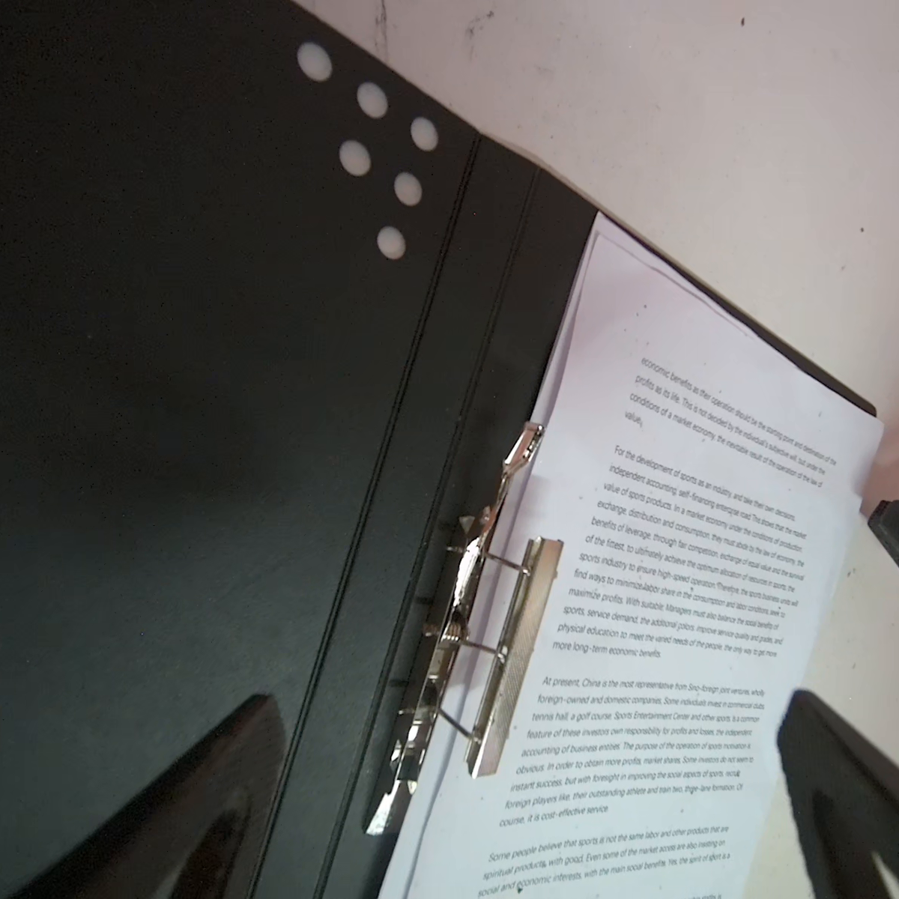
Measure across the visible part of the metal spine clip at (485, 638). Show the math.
True span: about 3.0 cm
Edge pixels: (437, 624), (531, 652)
Span in the image = sqrt((531 - 437)^2 + (652 - 624)^2) = 98 px
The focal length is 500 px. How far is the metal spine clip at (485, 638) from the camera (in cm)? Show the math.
Distance = focal length * true span / span in the image = 500 * 3.0 / 98 = 15.3 cm
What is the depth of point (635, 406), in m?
0.19
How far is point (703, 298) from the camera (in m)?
0.20
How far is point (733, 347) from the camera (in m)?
0.21
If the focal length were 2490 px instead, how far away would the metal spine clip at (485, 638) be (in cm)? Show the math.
Distance = focal length * true span / span in the image = 2490 * 3.0 / 98 = 76.2 cm
